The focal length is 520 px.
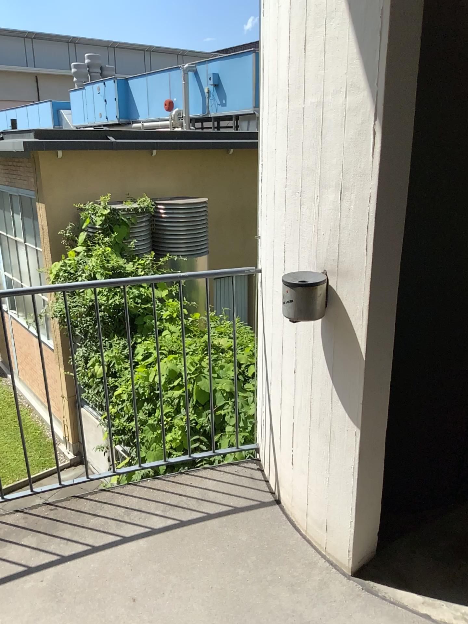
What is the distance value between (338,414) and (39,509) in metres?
1.43

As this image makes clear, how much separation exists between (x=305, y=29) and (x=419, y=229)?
2.43 meters

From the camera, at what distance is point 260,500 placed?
7.86 ft

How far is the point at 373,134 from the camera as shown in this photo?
5.10 feet

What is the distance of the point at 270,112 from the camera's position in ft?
6.79

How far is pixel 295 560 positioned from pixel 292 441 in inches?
18.1

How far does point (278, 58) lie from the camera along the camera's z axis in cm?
195

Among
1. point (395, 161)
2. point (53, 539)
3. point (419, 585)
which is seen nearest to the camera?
point (395, 161)

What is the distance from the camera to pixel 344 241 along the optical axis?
5.61ft

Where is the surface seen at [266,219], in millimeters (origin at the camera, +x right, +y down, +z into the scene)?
(137, -360, 2182)

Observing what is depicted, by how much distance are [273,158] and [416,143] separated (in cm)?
211

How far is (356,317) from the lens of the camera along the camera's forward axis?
1734 mm

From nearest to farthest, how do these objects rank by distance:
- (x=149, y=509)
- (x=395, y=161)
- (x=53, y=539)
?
(x=395, y=161)
(x=53, y=539)
(x=149, y=509)

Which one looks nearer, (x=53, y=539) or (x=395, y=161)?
(x=395, y=161)

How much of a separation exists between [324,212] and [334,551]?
1299 mm

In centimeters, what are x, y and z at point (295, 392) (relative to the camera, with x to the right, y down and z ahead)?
(25, 36, 213)

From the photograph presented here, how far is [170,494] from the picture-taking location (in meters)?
2.44

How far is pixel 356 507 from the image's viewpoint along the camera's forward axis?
6.32 ft

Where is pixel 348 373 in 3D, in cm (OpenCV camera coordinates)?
(40, 23, 180)

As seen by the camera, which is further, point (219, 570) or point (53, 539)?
point (53, 539)

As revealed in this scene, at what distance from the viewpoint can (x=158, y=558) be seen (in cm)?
208

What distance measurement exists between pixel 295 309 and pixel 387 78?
77cm

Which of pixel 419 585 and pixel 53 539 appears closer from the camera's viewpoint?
pixel 419 585
